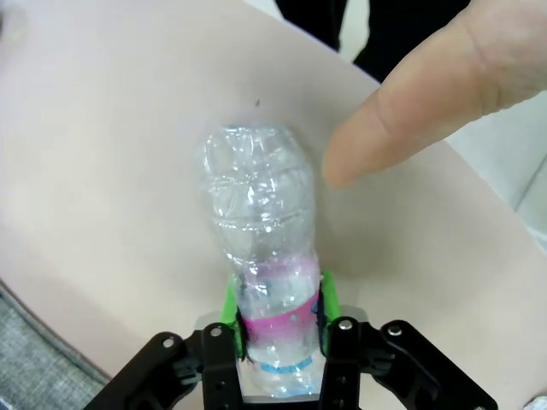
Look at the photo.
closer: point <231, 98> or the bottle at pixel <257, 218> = bottle at pixel <257, 218>
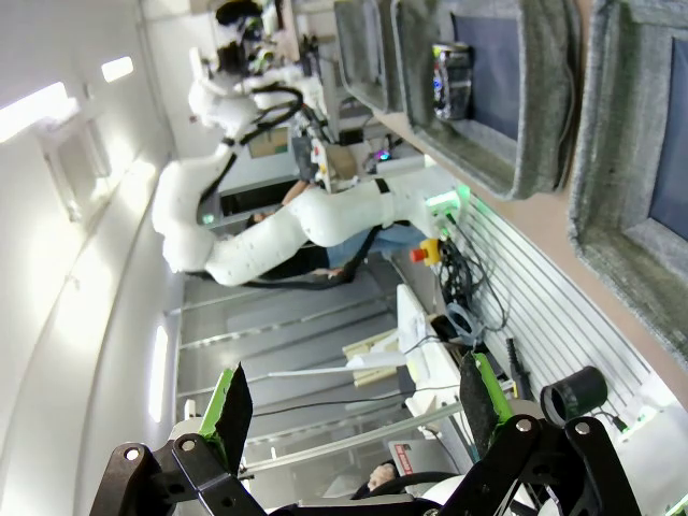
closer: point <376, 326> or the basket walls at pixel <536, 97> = basket walls at pixel <536, 97>
